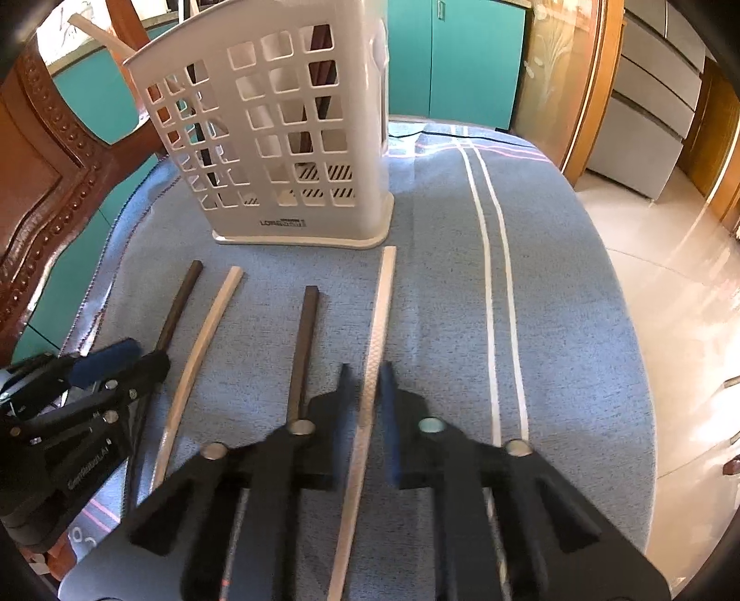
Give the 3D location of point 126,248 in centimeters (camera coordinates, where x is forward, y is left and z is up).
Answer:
(18.0, 20.7, 4.5)

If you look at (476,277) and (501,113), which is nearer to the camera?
(476,277)

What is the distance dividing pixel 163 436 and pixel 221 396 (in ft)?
0.147

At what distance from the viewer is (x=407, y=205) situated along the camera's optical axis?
18.3 centimetres

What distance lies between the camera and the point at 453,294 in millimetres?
143

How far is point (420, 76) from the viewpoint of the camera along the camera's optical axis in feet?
3.222

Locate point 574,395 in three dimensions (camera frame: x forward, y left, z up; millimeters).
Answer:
(103, -99, -45)

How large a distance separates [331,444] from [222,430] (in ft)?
0.239

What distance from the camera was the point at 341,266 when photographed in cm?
16.2

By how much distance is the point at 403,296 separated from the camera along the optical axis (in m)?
0.146

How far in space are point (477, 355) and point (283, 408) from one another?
93mm

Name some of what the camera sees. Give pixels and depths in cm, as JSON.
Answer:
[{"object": "blue tablecloth", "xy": [555, 324], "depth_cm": 12.5}]

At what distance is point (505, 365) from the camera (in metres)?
0.119

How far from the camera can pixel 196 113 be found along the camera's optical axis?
0.337 ft

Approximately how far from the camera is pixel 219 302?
5.90 inches

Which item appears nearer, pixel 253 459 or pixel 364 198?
pixel 253 459

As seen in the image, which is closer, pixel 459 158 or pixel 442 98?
pixel 459 158

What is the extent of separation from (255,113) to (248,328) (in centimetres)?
11.0
